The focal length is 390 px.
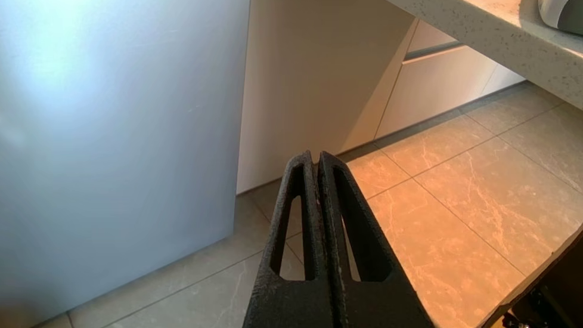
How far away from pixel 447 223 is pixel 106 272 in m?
1.038

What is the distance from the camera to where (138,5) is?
1.843ft

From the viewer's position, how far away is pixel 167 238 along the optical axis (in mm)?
938

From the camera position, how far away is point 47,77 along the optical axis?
0.547m

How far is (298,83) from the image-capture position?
3.239 ft

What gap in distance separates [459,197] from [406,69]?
1.640 feet

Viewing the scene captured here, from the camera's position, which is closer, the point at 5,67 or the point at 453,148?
the point at 5,67

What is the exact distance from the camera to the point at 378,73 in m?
1.159

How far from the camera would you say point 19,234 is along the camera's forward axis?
69.4cm

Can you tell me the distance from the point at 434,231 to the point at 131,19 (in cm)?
107.2

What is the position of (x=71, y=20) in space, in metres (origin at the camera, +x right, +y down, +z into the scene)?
(-0.301, -0.196, 0.521)

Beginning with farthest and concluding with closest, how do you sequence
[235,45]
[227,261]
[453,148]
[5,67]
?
[453,148], [227,261], [235,45], [5,67]

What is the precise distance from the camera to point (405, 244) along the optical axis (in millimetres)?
1200

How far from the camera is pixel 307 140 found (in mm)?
1170

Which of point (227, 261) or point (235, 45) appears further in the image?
point (227, 261)

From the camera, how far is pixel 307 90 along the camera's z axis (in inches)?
40.30

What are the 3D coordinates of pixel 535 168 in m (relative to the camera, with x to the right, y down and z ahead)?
(0.966, 0.018, 1.531)

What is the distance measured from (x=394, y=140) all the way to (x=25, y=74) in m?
1.290

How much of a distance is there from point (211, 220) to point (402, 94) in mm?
772

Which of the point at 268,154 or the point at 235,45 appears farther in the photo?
the point at 268,154

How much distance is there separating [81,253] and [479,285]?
1.067 metres

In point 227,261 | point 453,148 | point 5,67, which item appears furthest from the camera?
point 453,148

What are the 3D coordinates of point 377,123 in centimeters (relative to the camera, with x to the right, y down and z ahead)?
(29.4, -14.1, 133.9)
